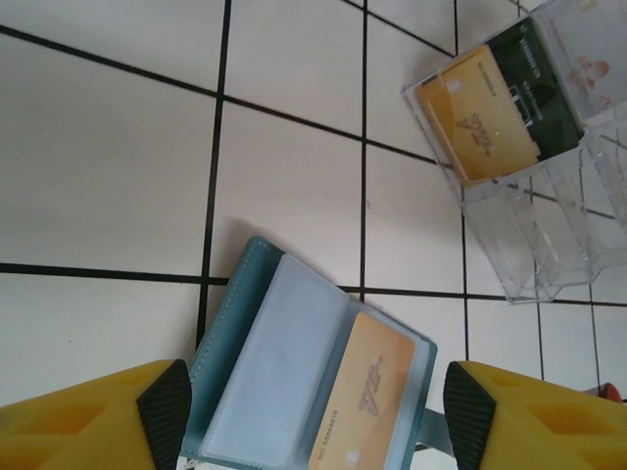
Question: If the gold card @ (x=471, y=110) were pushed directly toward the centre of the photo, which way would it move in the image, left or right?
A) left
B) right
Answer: A)

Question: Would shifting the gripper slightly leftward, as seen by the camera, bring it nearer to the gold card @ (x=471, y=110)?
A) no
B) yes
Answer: A)

